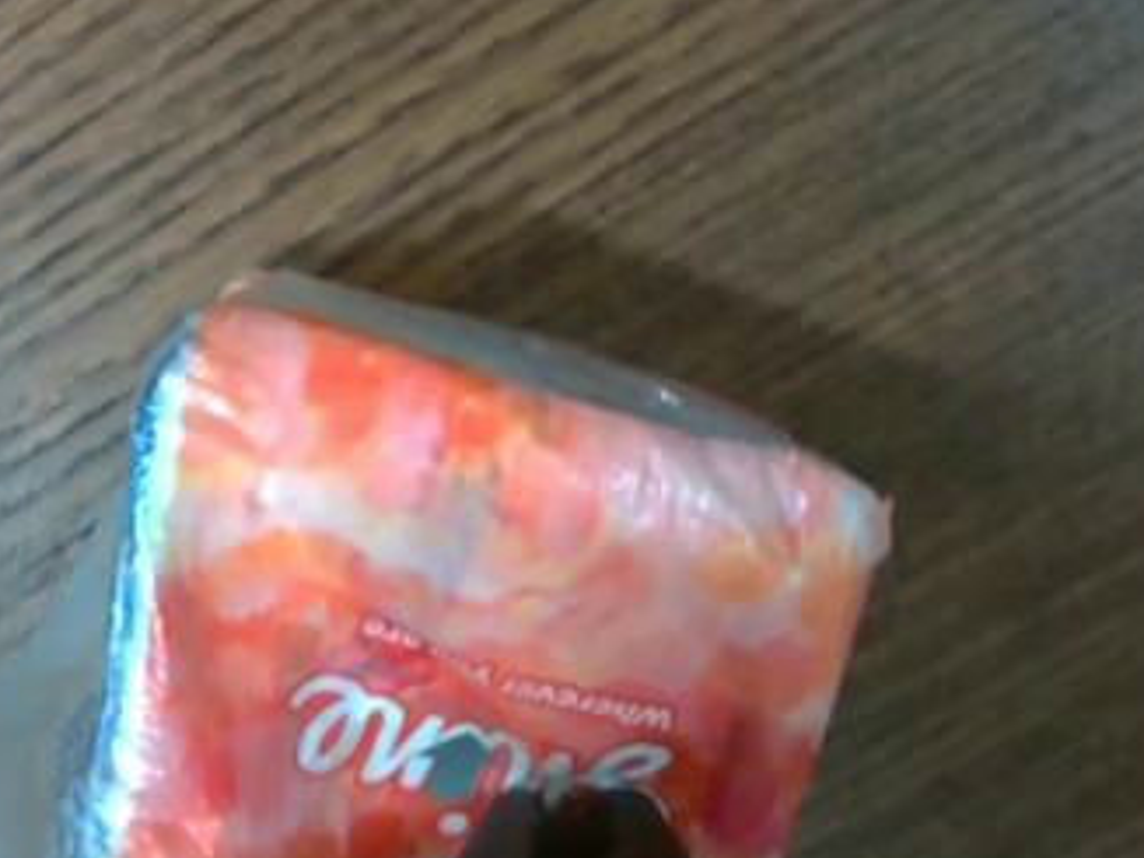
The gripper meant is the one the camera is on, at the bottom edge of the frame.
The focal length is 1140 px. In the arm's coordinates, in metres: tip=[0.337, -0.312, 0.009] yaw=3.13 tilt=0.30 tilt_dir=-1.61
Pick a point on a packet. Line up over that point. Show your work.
Packet: pixel (474, 572)
Going straight down, the gripper lands at: (569, 762)
Gap right in the picture ≈ -0.007 m
Gap up in the picture ≈ 0.027 m
Picture right, in the arm's axes = (cos(yaw), sin(yaw)) = (cos(3.13), sin(3.13)) = (-1.000, 0.012)
Picture up, in the arm's axes = (-sin(yaw), cos(yaw)) = (-0.012, -1.000)
Move = gap right × picture right + gap up × picture up = -0.007 × (-1.000, 0.012) + 0.027 × (-0.012, -1.000) = (0.007, -0.027) m
New position = tip + move = (0.337, -0.312) + (0.007, -0.027) = (0.344, -0.339) m
Distance to move = √(0.007² + (-0.027)²) = 0.028 m
Already lined up (within 0.02 m)? 0.028 ≥ 0.02, so no
